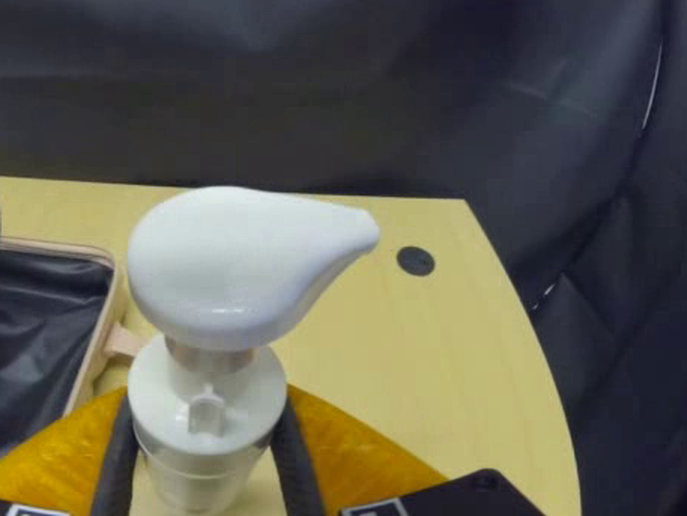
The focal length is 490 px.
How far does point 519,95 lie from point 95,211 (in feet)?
2.091

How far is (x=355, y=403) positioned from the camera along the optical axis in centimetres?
44.3

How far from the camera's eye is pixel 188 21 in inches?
18.45

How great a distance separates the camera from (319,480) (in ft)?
0.324

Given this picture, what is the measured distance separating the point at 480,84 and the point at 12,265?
2.096 feet

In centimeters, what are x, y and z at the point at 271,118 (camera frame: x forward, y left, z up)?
(58.6, 9.0, 20.5)

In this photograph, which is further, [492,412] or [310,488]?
[492,412]

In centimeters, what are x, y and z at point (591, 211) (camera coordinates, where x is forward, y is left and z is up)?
(83.6, -49.4, 7.4)

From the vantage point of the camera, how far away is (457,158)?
68.6cm

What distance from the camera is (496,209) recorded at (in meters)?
0.779

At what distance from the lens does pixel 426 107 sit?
2.010 feet

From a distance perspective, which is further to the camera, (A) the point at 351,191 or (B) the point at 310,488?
(A) the point at 351,191

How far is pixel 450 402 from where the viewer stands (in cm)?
45.7

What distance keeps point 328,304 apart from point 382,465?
0.428 m

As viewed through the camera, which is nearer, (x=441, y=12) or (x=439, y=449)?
(x=439, y=449)

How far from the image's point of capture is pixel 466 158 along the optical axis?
2.262ft

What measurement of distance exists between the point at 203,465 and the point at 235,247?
79 millimetres

